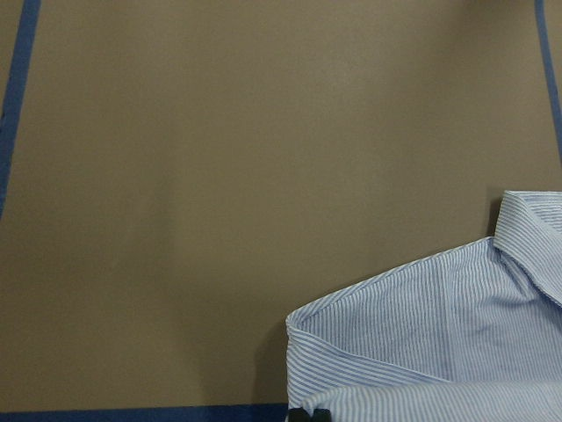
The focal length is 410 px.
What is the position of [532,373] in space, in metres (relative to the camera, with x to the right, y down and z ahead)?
(0.166, 0.106, 0.269)

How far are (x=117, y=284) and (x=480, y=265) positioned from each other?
0.773 ft

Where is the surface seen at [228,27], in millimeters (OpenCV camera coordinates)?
(-36, -128, 282)

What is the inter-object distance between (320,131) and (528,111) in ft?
0.594

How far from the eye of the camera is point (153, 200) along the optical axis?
0.793ft

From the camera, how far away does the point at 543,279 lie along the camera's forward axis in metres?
0.290

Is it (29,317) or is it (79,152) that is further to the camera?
(79,152)

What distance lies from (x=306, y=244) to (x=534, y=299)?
0.553 ft

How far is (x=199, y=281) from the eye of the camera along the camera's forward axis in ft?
0.777

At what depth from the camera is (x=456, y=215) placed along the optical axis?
28.8 cm

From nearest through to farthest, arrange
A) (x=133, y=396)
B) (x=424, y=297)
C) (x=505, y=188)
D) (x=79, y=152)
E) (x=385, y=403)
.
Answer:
(x=385, y=403), (x=133, y=396), (x=79, y=152), (x=424, y=297), (x=505, y=188)

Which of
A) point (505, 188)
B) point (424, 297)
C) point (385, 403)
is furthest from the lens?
point (505, 188)

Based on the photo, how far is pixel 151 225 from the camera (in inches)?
9.38

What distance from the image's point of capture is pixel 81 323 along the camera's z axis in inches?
8.57

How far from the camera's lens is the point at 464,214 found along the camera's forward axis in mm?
290

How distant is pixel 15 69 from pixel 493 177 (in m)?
0.327

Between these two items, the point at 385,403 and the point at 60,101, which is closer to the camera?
the point at 385,403

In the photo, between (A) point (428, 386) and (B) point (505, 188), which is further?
(B) point (505, 188)

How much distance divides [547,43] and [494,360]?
275mm

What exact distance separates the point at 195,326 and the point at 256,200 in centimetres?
8.4

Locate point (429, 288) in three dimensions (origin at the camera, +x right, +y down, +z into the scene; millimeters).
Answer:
(97, 49, 268)

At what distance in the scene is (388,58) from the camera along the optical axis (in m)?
0.308

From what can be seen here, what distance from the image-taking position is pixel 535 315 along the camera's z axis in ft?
0.925
